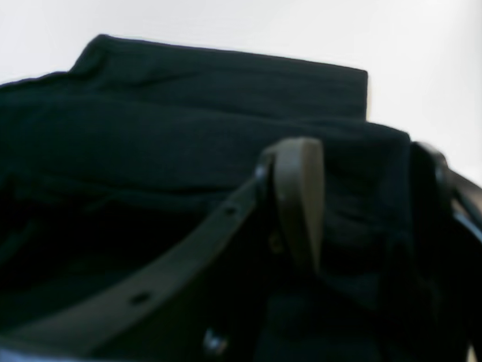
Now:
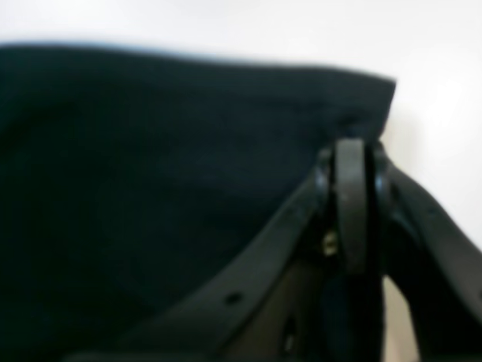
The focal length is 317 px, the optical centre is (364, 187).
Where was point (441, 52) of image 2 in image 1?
[384, 28]
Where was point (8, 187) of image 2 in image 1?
[151, 102]
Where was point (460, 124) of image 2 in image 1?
[403, 58]
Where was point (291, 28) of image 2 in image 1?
[301, 25]
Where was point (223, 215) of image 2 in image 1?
[274, 103]
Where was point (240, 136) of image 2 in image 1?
[280, 69]
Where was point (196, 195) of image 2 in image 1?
[257, 96]
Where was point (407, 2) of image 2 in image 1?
[360, 10]
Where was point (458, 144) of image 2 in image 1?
[404, 67]
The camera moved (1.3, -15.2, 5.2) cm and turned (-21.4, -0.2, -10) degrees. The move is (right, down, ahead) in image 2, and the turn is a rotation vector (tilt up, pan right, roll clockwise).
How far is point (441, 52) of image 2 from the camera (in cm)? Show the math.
In image 1: (384, 28)
Lens distortion: small
With the camera's turn undone = (384, 28) rotated by (21.4, 0.2, 10) degrees = (441, -156)
Disparity in y = -156 − 52 = -208 px
Pixels from centre = -156 − 187 = -343 px
Depth = (focal length × move down − pixels from centre × move ahead) / disparity = (317 × (-15.2) − (-343) × 5.2) / (-208) = (-4818.4 − (-1783.6)) / (-208) = -3034.8 / (-208) = 14.6 cm
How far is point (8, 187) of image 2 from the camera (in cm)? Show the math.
In image 1: (151, 102)
Lens distortion: too large to triangulate
Depth ≈ 11.7 cm
